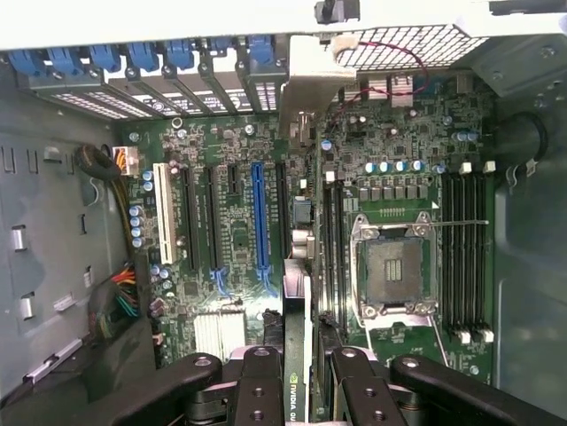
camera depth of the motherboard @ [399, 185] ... 30.3 centimetres.
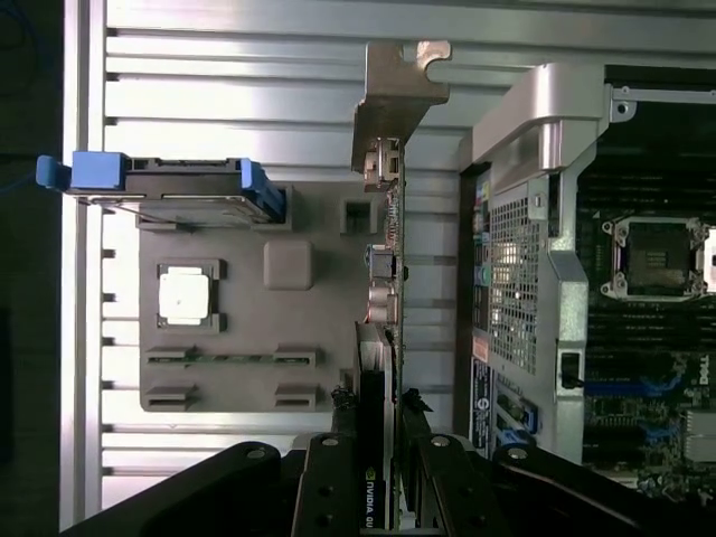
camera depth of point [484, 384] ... 39.1 centimetres.
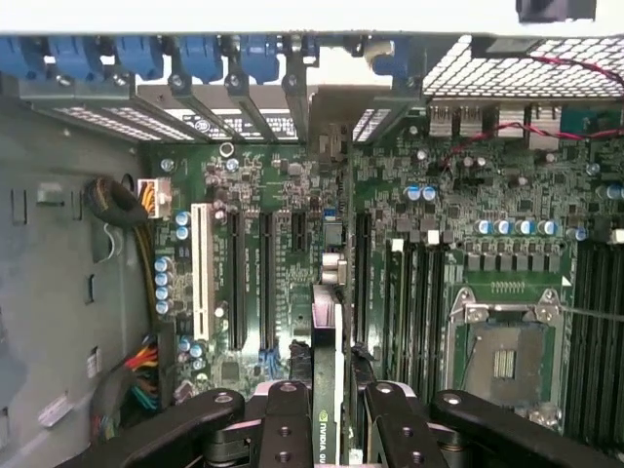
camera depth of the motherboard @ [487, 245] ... 24.5 centimetres.
